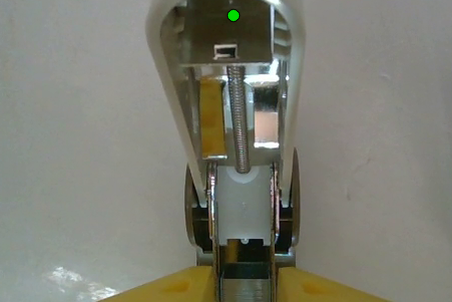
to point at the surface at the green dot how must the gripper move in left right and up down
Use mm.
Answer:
left by 2 millimeters, up by 63 millimeters
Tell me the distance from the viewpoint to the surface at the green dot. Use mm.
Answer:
57 millimeters
